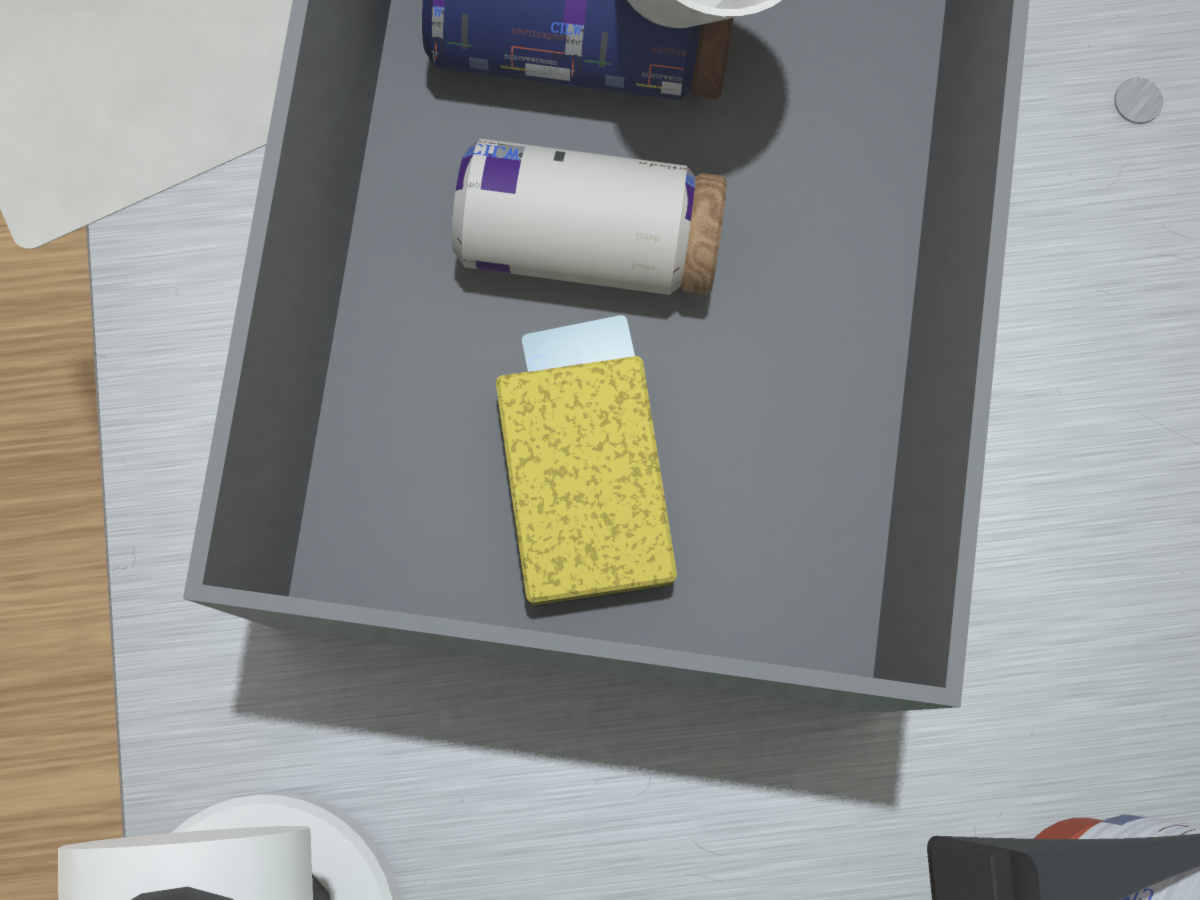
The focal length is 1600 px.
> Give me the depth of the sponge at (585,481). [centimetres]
76.1
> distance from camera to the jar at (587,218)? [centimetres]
75.0
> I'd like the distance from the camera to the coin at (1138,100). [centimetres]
82.8
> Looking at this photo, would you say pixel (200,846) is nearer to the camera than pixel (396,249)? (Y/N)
Y.
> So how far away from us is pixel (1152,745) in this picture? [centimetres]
77.3
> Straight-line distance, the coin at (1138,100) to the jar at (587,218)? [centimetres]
30.4
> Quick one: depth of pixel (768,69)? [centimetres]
82.8
